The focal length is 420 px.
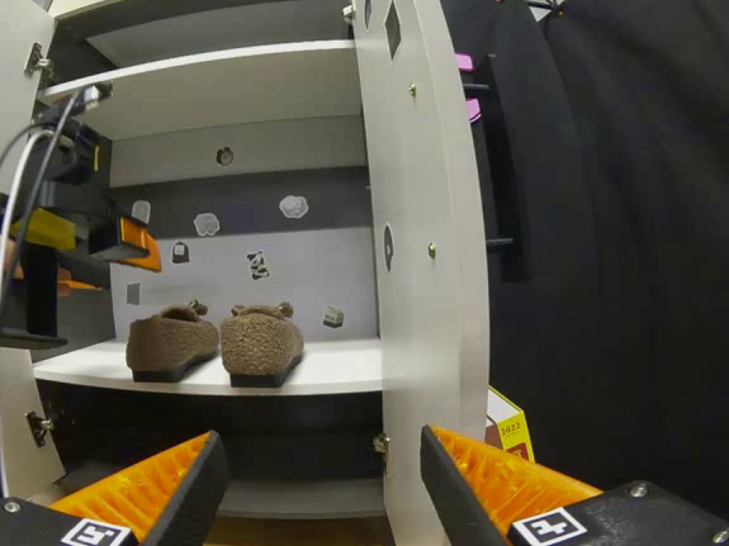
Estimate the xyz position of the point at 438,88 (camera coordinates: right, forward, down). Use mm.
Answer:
(39, 182, -104)

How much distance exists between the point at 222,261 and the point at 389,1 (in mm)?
580

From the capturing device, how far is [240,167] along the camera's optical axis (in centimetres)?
68.9

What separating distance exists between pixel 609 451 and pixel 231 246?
1.03 m

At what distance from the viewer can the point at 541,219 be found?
0.89 metres

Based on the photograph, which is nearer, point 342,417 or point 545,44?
point 342,417

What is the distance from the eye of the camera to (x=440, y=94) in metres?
0.18

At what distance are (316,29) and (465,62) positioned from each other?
0.48 m

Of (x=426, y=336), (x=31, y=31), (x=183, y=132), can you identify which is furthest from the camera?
(x=183, y=132)

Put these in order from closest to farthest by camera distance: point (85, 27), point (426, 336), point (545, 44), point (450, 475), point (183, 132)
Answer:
point (450, 475)
point (426, 336)
point (85, 27)
point (183, 132)
point (545, 44)

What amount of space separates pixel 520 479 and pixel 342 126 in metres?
0.71

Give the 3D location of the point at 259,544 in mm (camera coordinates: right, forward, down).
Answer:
(-129, 433, 435)

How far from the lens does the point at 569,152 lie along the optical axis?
904mm

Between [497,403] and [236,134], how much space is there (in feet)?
2.22

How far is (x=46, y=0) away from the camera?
35.2 centimetres

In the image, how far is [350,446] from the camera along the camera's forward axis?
1.985ft

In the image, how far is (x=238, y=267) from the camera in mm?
700

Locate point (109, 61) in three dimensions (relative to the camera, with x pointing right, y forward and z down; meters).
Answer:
(-0.486, 0.570, -0.464)

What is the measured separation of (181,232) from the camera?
2.259 feet

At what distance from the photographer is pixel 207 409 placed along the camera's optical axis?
0.66 metres

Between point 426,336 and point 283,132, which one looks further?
point 283,132

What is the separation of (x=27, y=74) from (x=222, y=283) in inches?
20.59

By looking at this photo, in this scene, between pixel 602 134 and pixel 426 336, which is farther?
pixel 602 134
